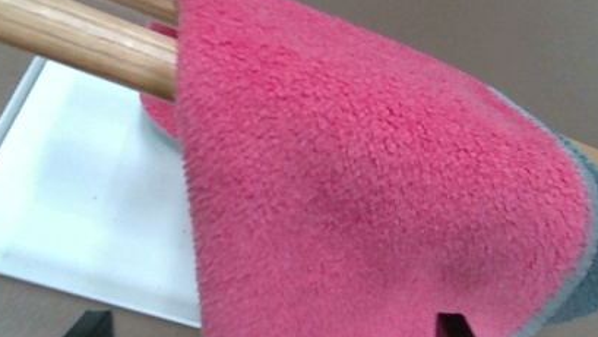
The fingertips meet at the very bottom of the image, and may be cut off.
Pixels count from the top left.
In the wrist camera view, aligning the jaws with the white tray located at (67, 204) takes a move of 8.9 cm left and 1.9 cm up.
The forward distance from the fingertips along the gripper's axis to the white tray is 6.8 cm.
